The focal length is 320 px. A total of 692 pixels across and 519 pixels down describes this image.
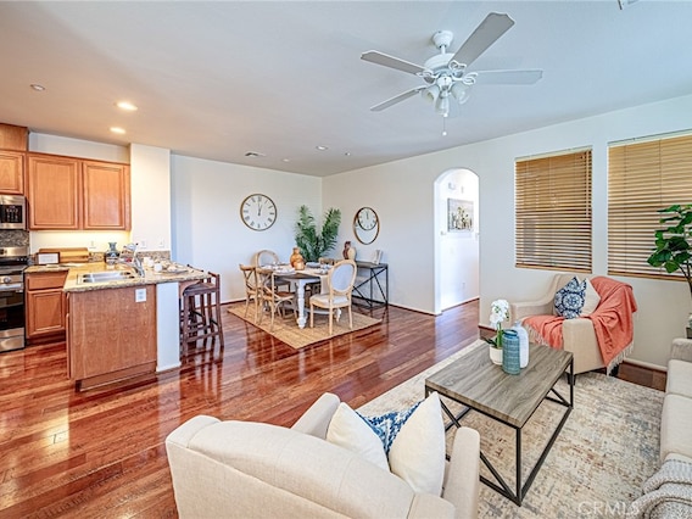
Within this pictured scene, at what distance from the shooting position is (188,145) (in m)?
4.66

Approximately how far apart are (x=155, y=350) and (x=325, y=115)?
2934 mm

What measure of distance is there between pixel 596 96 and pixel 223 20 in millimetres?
3182

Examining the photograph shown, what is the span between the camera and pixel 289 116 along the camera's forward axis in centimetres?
346

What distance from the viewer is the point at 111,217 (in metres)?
4.57

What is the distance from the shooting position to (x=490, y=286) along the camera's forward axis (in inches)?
169

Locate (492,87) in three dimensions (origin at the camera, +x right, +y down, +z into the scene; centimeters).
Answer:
(126, -147, 264)

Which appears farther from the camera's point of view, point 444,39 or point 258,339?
point 258,339

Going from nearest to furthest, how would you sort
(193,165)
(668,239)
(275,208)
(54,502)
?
1. (54,502)
2. (668,239)
3. (193,165)
4. (275,208)

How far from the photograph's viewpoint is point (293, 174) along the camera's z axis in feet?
22.1

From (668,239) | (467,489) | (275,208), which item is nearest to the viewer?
(467,489)

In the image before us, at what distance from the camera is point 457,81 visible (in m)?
2.05

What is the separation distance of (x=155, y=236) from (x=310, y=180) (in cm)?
335

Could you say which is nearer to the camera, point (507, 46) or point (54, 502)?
point (54, 502)

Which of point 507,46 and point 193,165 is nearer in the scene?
point 507,46

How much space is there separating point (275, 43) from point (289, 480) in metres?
2.42

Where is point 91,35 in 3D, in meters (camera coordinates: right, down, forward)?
(-1.62, -1.43, 2.11)

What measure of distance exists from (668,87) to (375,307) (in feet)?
15.0

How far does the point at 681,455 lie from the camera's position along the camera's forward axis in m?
1.31

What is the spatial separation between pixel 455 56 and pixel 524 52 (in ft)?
2.60

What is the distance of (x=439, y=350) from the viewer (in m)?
3.61

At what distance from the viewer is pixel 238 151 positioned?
5006mm

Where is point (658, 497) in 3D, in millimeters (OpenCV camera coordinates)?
(1120, 852, 1076)
